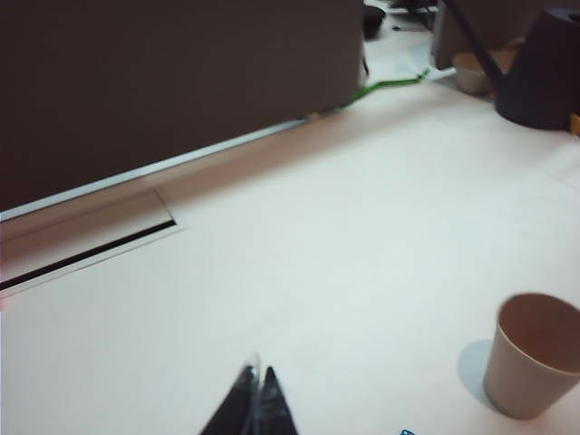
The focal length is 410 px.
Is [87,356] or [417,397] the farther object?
[87,356]

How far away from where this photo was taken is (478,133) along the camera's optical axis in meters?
0.73

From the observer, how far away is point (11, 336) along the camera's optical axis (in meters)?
0.43

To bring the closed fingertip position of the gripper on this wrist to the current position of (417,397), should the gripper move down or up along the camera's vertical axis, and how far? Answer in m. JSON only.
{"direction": "down", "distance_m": 0.124}

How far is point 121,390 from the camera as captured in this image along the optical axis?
1.261ft

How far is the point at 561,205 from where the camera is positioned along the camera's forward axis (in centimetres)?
57.5

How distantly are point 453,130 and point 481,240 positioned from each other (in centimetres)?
28.4

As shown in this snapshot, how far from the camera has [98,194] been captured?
61.2 cm

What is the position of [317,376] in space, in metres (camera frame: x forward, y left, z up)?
(0.391, -0.019, -0.150)

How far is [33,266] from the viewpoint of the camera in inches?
19.86

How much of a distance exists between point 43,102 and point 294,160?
35.1 cm

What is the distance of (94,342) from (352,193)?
1.237ft

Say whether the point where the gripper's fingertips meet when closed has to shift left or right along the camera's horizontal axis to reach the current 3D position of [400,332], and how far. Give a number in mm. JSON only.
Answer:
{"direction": "right", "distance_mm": 115}

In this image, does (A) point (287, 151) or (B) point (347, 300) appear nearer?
(B) point (347, 300)

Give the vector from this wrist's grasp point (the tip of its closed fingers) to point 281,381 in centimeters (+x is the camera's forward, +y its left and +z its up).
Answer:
(29.3, 0.6, -11.5)

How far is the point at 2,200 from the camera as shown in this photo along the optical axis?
0.54 m

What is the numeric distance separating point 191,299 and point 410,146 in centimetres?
44.6

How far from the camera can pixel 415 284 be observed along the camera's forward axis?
47.4cm

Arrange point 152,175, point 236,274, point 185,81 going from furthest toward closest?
point 152,175 → point 185,81 → point 236,274

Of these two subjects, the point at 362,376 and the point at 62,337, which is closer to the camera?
the point at 362,376

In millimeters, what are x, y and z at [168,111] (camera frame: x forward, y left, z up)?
(595, 187, 154)

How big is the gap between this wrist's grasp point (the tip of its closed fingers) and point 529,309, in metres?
0.33

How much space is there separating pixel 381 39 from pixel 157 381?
102.4 centimetres

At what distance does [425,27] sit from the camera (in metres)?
1.17

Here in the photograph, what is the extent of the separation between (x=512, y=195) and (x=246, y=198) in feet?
1.25

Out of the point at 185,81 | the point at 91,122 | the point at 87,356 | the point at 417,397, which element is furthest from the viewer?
the point at 185,81

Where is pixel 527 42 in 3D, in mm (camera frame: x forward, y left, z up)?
(709, -395, 303)
